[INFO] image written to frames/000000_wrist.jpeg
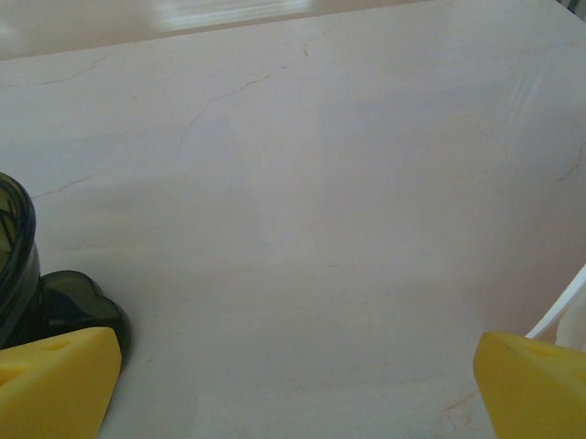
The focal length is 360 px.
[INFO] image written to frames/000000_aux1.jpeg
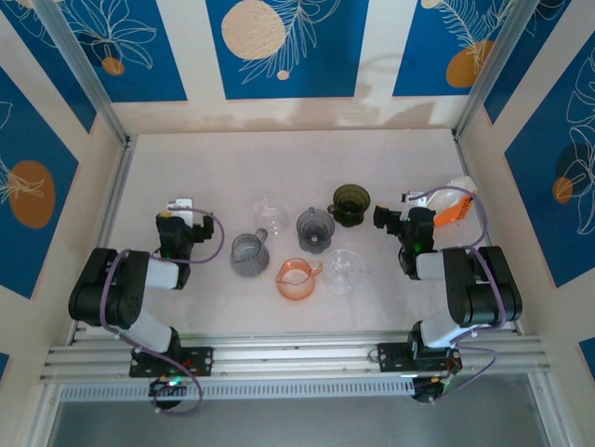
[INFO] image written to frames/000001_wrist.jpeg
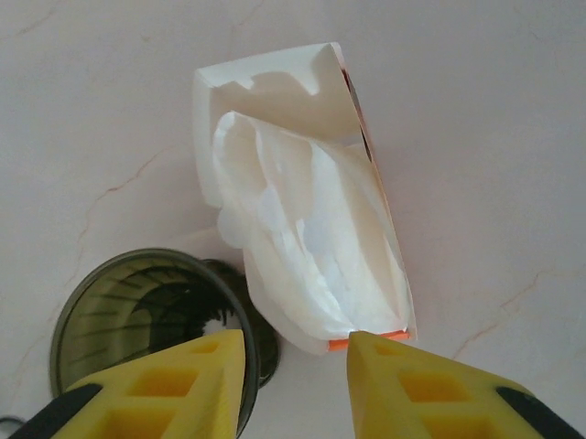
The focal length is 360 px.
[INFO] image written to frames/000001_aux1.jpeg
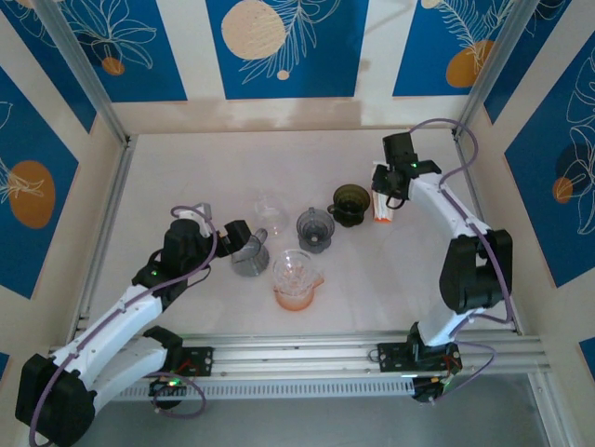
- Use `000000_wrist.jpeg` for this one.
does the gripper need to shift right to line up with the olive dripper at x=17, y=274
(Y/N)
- N
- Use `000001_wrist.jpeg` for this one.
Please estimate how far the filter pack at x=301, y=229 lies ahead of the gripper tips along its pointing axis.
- 57 mm
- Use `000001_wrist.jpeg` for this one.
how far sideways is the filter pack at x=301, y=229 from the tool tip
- 2 mm to the right
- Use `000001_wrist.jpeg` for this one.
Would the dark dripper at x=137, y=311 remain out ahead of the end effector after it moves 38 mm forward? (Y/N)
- Y
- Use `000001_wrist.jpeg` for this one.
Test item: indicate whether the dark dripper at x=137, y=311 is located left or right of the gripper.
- left
